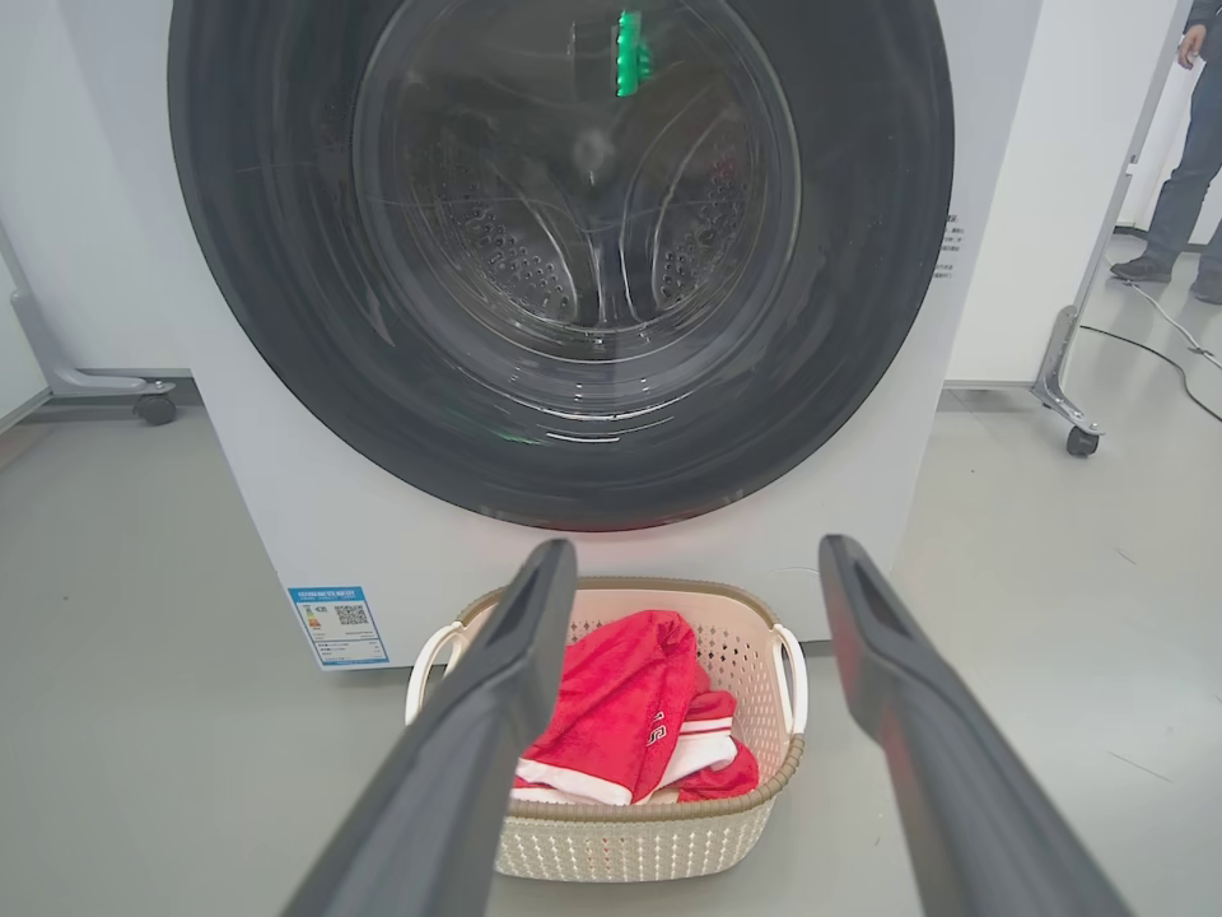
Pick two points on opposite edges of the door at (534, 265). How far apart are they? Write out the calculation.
Real size ≈ 45.0 cm
Edge pixels: (209, 265), (936, 265)
Size in pixels = 936 − 209 = 727 px
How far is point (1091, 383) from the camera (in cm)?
125.2
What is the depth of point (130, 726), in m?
0.547
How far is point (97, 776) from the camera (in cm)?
50.6
